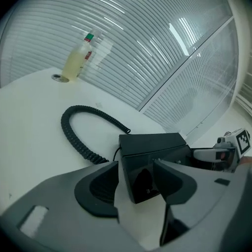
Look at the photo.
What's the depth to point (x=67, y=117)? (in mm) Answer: about 119 millimetres
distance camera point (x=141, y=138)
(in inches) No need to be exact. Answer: about 6 inches
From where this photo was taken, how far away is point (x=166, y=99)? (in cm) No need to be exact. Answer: about 49 centimetres
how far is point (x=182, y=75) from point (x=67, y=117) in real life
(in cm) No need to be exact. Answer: about 64 centimetres
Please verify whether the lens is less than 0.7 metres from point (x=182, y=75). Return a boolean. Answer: true
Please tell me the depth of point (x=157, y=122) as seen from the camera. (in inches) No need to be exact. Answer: about 26 inches
